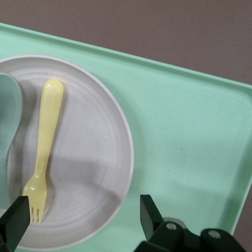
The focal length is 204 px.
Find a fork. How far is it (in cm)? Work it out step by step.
Position in the image: (46, 142)
Edges: (30, 222), (53, 78)
Span in the image = sqrt((53 - 30)**2 + (222 - 78)**2) = 146 px
Real span ~ 15.7 cm
Depth = focal length * real span / span in the image = 204 * 15.7 / 146 = 21.9 cm
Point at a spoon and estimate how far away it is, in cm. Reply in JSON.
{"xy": [5, 131], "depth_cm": 20.3}
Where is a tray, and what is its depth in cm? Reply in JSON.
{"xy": [180, 131], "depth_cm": 20.7}
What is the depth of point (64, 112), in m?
0.215
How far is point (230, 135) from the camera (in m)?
0.203
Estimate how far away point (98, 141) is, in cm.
21.6
